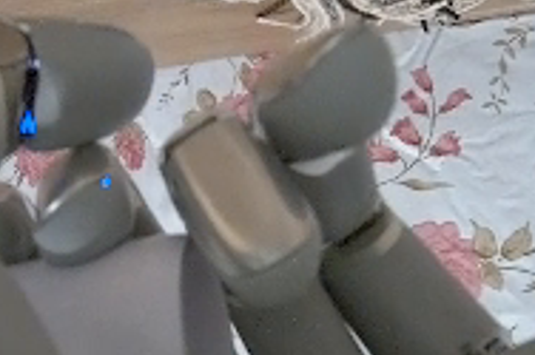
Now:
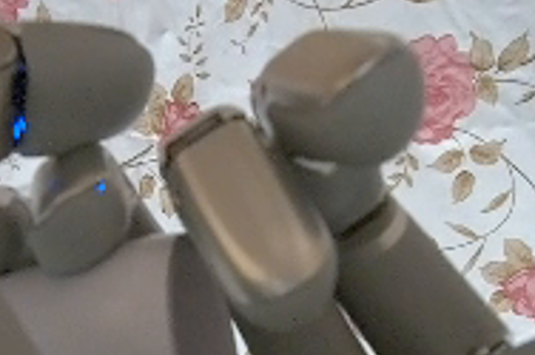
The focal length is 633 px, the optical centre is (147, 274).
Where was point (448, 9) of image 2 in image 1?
[448, 199]
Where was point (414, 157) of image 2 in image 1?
hidden
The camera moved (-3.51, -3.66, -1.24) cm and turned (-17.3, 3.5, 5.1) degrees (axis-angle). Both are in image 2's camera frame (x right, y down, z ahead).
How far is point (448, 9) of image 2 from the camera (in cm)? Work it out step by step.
Same point in image 1: (448, 199)
Lens distortion: small, but non-square pixels can throw off triangulation
Depth ≈ 49.3 cm
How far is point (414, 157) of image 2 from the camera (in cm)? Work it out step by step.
Same point in image 1: hidden, so can't triangulate
Depth ≈ 52.4 cm
